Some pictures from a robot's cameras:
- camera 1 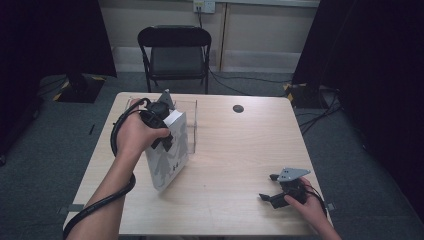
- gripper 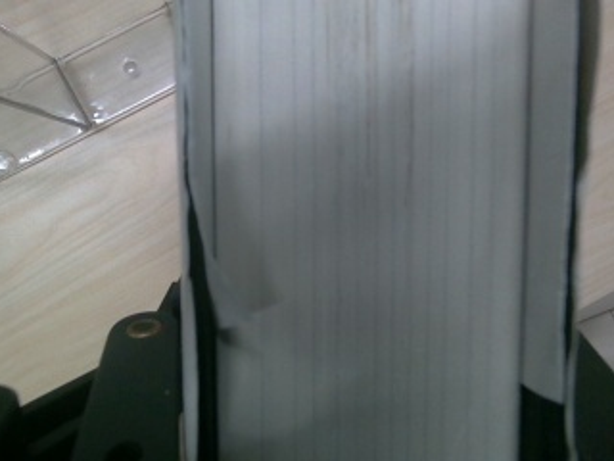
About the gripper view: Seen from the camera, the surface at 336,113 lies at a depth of 2.5 inches.
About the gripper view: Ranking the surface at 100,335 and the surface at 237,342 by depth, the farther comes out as the surface at 100,335.
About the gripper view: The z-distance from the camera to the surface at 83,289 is 10.6 inches.
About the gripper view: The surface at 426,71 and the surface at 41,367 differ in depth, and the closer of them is the surface at 426,71.
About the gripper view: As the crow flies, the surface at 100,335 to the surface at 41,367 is 1.8 inches.
